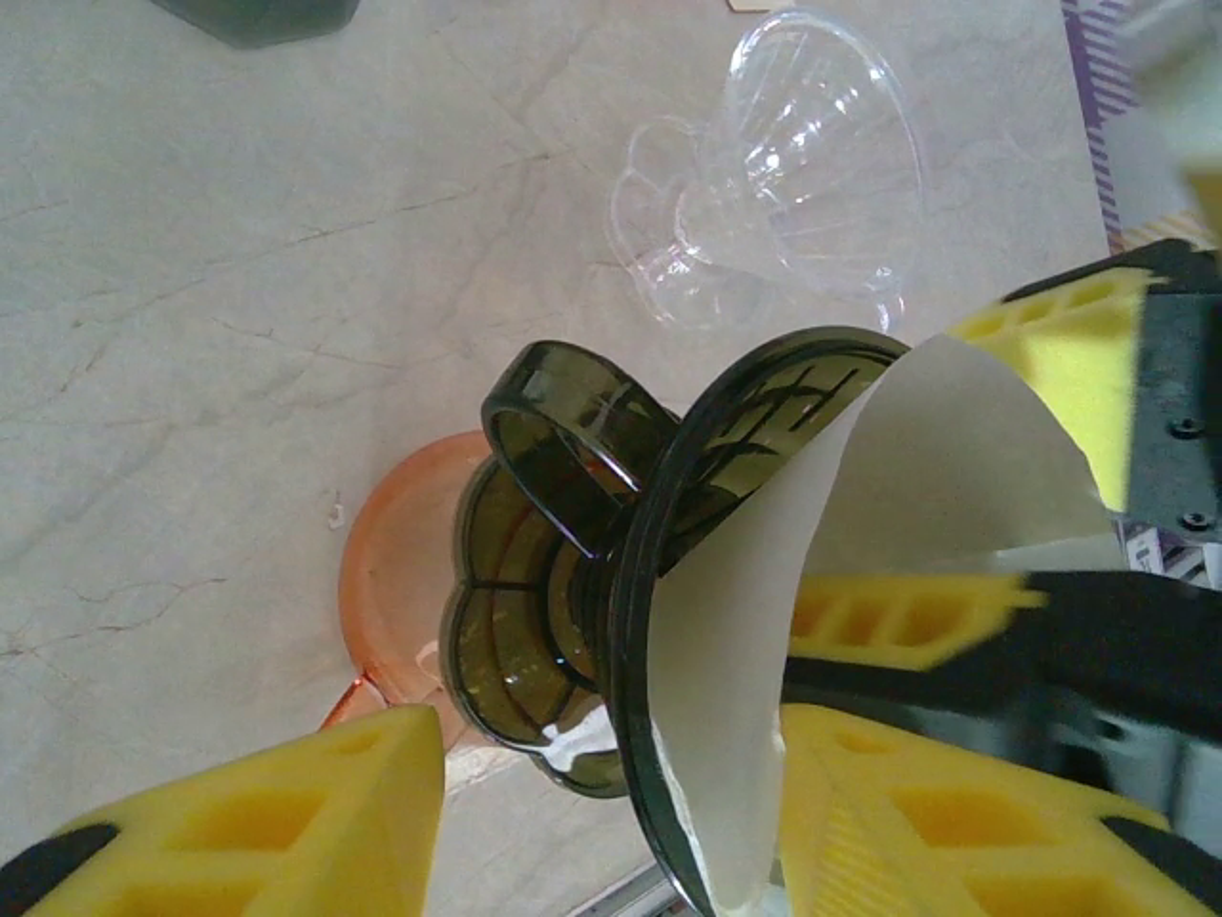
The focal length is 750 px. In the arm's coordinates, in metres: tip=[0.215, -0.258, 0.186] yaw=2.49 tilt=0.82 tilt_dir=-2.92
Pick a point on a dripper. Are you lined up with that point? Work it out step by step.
Dripper: pixel (518, 575)
Where the gripper would land if it went straight down: (294, 642)
Gap right in the image ≈ 0.027 m
Gap up in the image ≈ 0.021 m
Image right, in the arm's axes = (cos(yaw), sin(yaw)) = (cos(2.49), sin(2.49)) = (-0.795, 0.606)
Image up, in the arm's axes = (-sin(yaw), cos(yaw)) = (-0.606, -0.795)
Move = gap right × image right + gap up × image up = 0.027 × (-0.795, 0.606) + 0.021 × (-0.606, -0.795) = (-0.034, 0.000) m
Target = tip + move = (0.215, -0.258) + (-0.034, 0.000) = (0.181, -0.258) m
Distance to move = √((-0.034)² + 0.000²) = 0.034 m
Lined up (within 0.02 m)? 0.034 ≥ 0.02, so no
